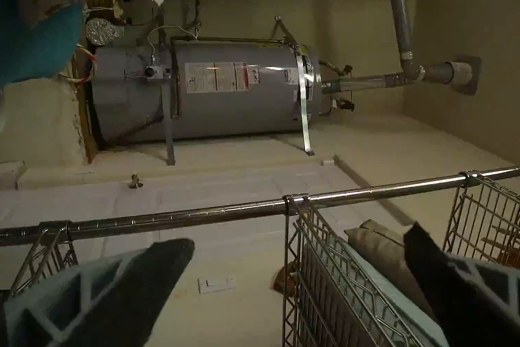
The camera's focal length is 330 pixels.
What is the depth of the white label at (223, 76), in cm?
195.9
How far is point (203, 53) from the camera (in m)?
2.017
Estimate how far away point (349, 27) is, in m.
2.724
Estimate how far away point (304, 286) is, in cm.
56.9
